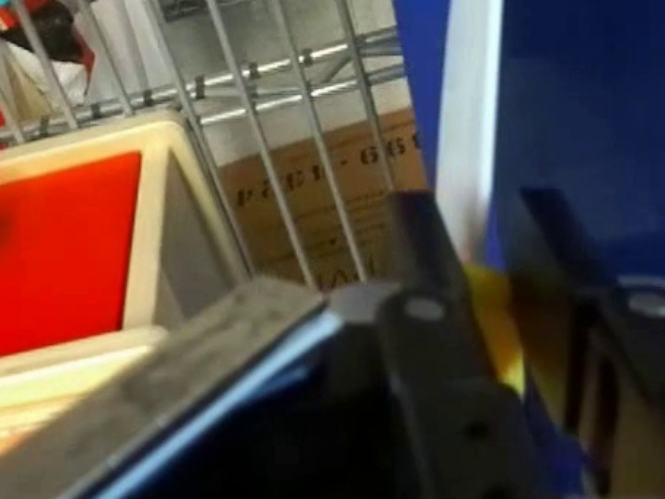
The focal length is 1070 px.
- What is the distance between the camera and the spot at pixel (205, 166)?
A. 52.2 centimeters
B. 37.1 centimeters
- B. 37.1 centimeters
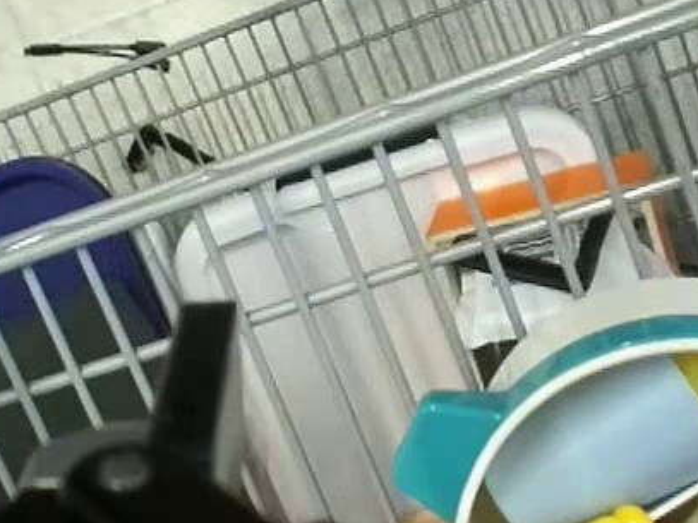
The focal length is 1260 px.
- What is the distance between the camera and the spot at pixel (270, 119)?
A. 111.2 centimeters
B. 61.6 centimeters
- A. 111.2 centimeters
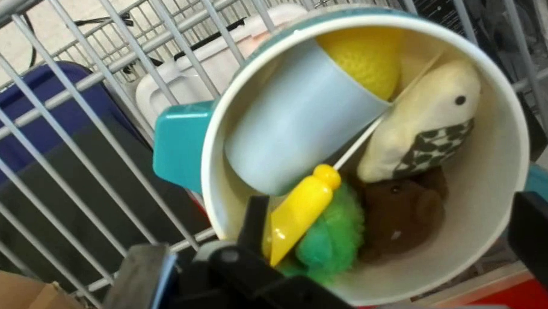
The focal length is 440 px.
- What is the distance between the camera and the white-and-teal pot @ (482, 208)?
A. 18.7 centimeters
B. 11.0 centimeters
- A. 18.7 centimeters
